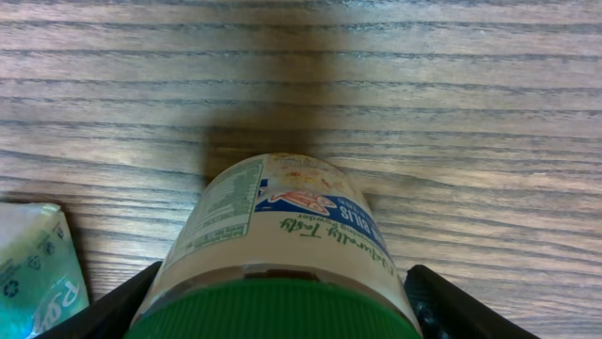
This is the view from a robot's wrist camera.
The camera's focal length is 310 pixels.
The straight-line distance between the gripper tips and the lid is 1.7 inches.
In this image, the smaller teal packet sits on the gripper's left.
To touch the labelled container seen at (278, 258), the robot must shift its gripper 0.1 inches left, 1.2 inches up and 1.0 inches back.
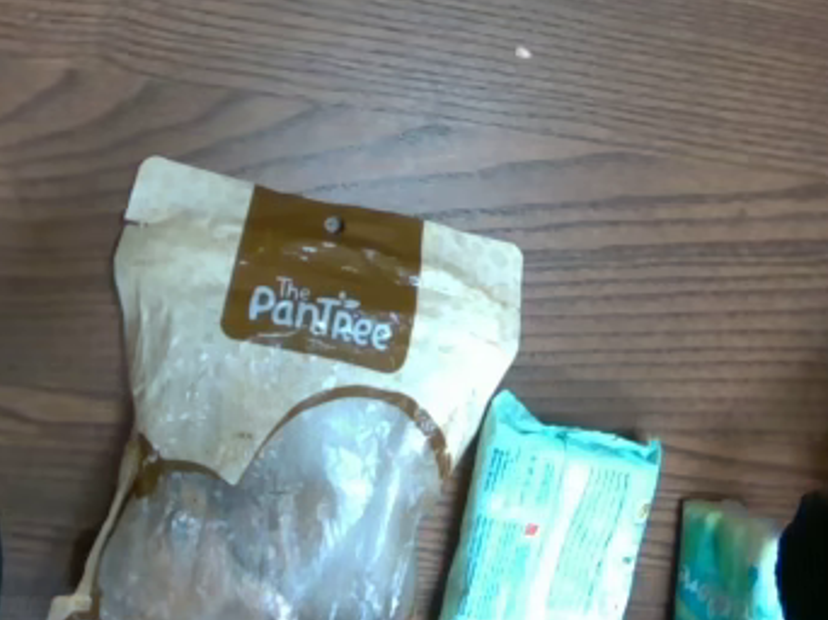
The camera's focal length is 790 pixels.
The straight-line distance between the gripper tips and the teal packet seen at (562, 490) is 9.0 inches.
In this image, the PanTree snack pouch seen at (325, 316) sits on the gripper's left.
